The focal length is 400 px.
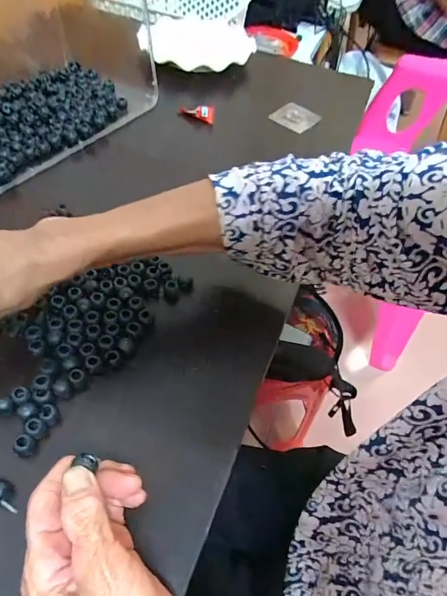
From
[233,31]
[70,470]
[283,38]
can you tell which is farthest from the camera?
[283,38]

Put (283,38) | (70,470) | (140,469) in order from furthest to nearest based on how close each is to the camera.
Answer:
(283,38) > (140,469) > (70,470)

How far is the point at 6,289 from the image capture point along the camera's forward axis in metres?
0.26

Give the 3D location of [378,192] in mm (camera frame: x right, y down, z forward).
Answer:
(102, -68, 285)

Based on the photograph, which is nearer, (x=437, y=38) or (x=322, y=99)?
(x=322, y=99)

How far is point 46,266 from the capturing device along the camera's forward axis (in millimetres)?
263

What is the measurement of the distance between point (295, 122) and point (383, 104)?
2.470 feet

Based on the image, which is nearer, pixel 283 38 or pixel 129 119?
pixel 129 119

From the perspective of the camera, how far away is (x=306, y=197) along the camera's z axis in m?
0.30

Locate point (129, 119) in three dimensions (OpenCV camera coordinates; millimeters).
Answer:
(-132, -238, 565)

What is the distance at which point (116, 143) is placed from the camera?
57.0 cm

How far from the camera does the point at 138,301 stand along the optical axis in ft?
1.19

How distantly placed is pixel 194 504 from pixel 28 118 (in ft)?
1.58

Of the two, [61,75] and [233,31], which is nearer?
[61,75]

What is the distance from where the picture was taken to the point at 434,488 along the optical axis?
0.803 ft

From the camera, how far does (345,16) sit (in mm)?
1253

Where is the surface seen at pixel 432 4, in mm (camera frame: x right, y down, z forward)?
(725, -1015, 1592)

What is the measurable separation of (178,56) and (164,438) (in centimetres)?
77.6

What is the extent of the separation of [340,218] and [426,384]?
0.99m

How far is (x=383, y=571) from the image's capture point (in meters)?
0.27

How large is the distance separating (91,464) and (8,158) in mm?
391

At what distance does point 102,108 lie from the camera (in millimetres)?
547

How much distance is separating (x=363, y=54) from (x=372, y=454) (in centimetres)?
169.7
